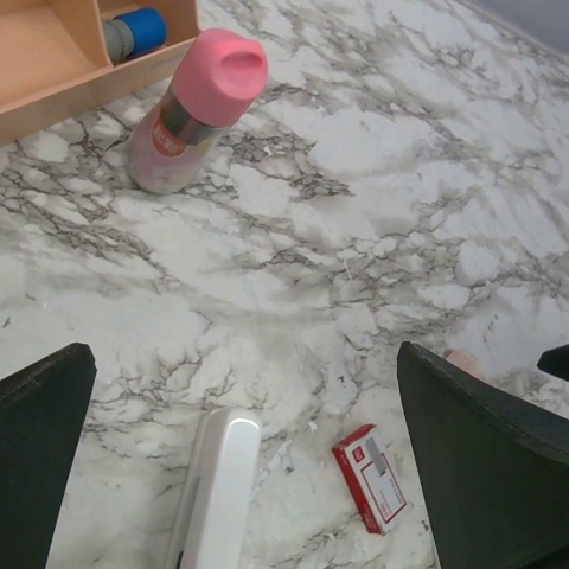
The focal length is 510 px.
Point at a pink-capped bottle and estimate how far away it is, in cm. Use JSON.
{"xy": [221, 77], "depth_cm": 25.2}
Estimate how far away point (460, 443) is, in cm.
10.3
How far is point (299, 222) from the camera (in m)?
0.42
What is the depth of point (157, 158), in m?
0.32
